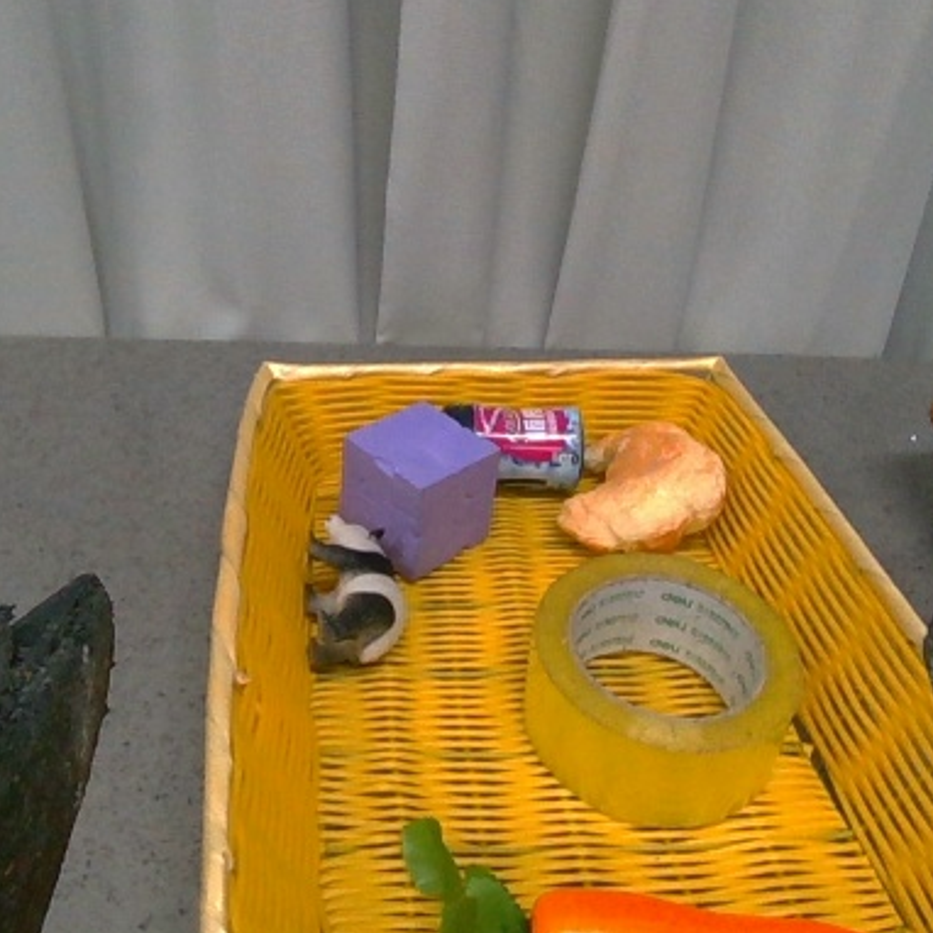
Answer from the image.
L/R of the tape w.r.t. gripper ... right
left-right and up-down from the gripper's centerline to the yellow basket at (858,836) ... 17 cm to the right / 27 cm down
Vertical end effector aim correction toward the tape (wrist cam) ... down
